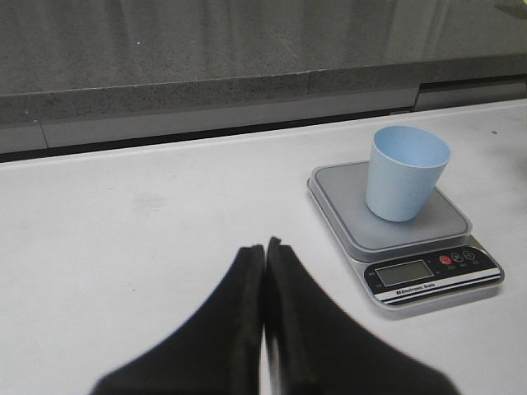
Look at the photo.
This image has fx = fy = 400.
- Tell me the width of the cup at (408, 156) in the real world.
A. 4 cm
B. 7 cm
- B.
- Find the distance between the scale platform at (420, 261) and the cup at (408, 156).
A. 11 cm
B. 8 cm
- A.
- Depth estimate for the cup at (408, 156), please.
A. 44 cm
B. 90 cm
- A.
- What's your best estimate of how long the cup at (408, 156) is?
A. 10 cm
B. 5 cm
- A.
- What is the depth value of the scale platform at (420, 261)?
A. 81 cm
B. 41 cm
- B.
